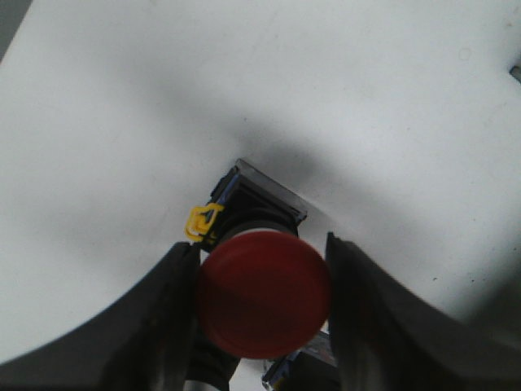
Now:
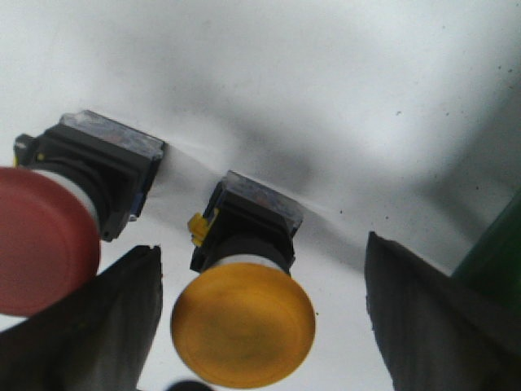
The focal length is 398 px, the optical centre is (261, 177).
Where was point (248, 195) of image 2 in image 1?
[316, 352]
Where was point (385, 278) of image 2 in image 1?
on the gripper
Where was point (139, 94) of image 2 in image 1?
hidden
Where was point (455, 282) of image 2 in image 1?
on the gripper
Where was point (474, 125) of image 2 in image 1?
[493, 290]
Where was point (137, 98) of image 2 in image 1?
hidden
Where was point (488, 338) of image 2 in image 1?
on the gripper
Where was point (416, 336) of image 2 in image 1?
on the gripper
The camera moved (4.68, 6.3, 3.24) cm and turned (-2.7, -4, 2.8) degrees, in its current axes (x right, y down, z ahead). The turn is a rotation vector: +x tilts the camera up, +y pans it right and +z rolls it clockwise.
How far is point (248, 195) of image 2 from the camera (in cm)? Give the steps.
In image 1: (316, 352)
Lens distortion: small
Without the rotation = (316, 352) rotated by (2.7, 4, -2.8) degrees = (351, 329)
Shift in y = 329 - 195 = 134 px
Pixels from centre = 329 - 177 = 152 px
Depth = (focal length * move down - pixels from centre * move ahead) / shift = (398 * 6.3 - 152 * 3.24) / 134 = (2507.4 - 492.48) / 134 = 2014.92 / 134 = 15.0 cm
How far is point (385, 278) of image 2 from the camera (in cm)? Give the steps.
In image 1: it moves with the camera, so can't triangulate
Depth by eye ~ 11.4 cm
